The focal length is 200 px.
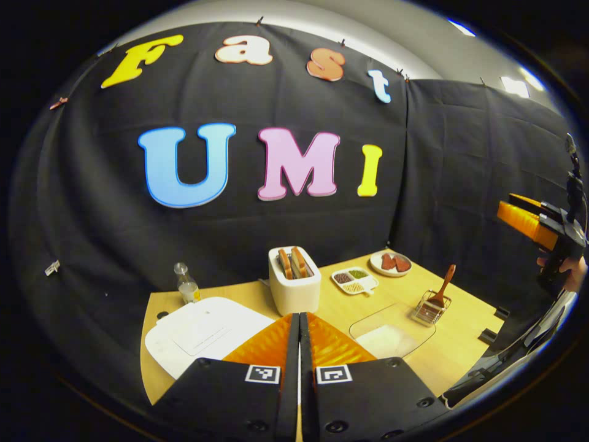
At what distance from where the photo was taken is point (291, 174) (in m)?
0.716

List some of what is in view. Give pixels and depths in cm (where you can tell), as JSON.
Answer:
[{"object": "holder", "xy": [429, 309], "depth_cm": 45.2}, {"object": "bench", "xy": [455, 350]}]

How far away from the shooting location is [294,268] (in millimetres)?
527

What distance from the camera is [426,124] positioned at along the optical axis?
852 millimetres

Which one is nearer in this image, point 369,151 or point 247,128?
point 247,128

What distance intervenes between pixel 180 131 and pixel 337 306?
2.691 feet

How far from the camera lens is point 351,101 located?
72.5cm

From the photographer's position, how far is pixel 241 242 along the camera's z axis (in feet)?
2.315

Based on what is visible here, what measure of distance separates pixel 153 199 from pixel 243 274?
18.42 inches

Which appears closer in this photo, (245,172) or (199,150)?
(199,150)

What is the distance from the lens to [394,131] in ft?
2.954

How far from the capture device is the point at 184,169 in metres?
0.544

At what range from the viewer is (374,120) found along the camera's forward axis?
0.817 meters

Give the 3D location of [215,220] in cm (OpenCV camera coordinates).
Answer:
(-27.5, -0.2, 63.9)

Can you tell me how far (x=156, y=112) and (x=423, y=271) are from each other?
1.295 metres

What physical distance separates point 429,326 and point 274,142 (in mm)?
900

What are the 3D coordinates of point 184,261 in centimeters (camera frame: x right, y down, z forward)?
(-40.1, 16.7, 62.0)

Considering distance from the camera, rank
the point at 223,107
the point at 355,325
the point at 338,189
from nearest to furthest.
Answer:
the point at 355,325 → the point at 223,107 → the point at 338,189
